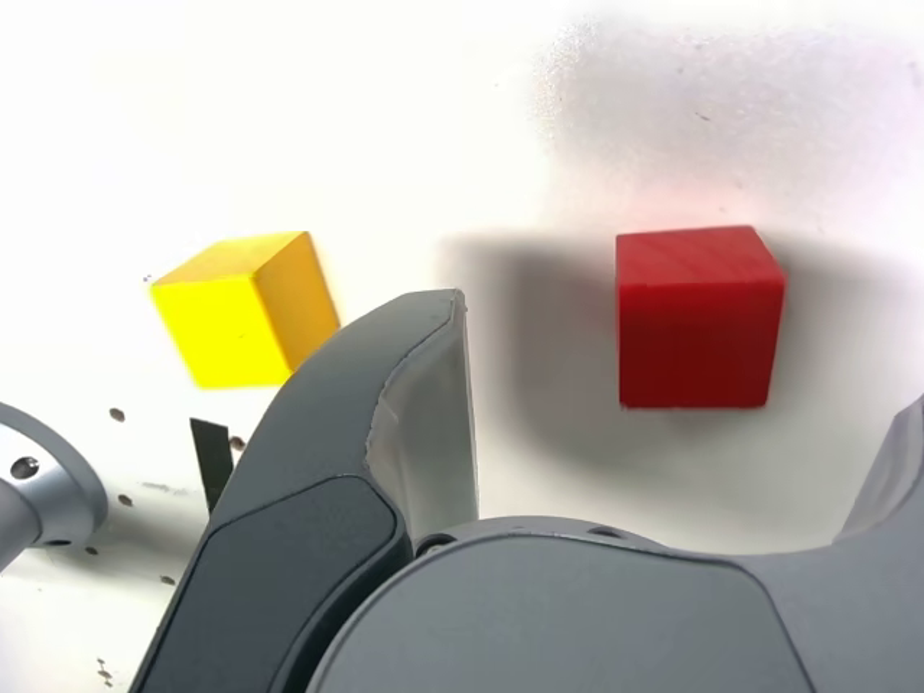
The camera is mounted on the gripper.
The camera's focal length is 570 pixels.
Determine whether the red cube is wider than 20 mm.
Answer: yes
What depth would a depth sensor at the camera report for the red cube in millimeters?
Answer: 144 mm
